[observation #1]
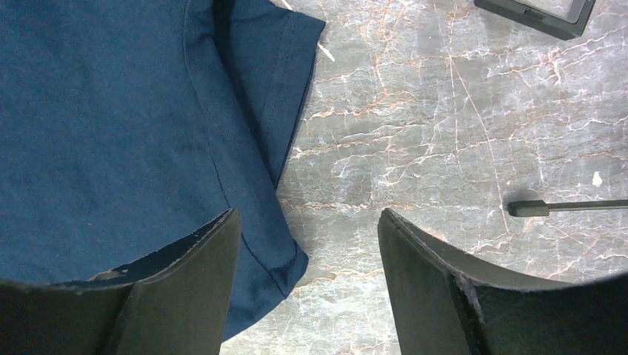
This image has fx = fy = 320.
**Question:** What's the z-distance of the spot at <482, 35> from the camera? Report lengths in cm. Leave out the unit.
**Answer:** 20.2

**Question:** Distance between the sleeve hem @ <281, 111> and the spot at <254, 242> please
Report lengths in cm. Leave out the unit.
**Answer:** 8.1

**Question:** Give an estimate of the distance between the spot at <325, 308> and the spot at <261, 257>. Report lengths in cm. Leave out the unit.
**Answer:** 6.2

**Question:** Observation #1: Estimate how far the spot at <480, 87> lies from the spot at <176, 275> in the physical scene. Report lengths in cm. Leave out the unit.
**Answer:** 20.8

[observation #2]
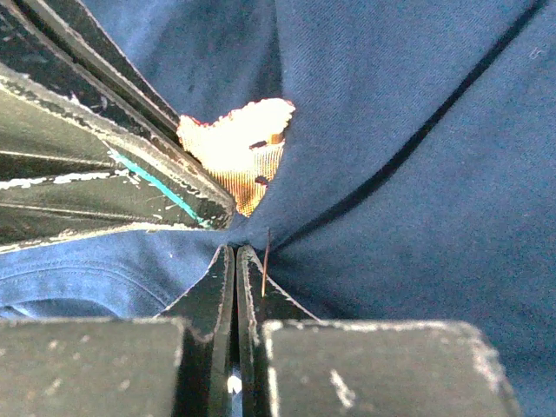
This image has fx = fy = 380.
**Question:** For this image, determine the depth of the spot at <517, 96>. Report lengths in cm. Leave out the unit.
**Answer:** 12.7

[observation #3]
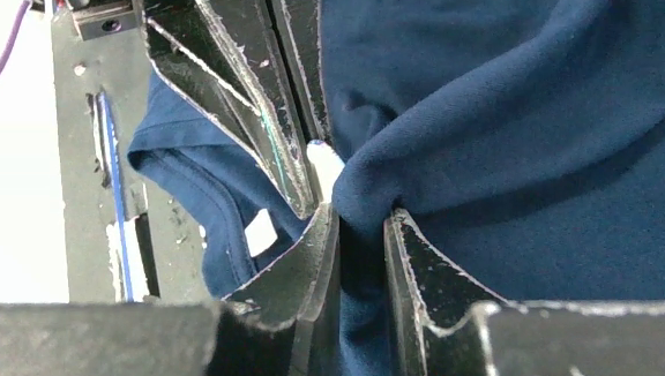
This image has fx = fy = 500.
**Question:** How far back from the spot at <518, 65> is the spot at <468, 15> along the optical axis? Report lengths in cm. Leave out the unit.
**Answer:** 2.8

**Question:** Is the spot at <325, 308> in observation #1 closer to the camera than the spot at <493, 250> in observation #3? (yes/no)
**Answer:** no

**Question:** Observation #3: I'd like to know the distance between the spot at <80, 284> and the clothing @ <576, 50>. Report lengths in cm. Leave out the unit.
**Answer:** 29.1

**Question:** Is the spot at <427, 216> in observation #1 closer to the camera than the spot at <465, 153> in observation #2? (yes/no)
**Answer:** no

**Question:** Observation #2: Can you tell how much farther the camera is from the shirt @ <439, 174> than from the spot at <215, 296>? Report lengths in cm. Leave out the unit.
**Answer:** 4.2

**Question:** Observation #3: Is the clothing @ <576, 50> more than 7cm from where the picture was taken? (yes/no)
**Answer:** yes

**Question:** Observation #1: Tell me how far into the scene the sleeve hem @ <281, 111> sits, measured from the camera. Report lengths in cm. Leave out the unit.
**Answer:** 19.5

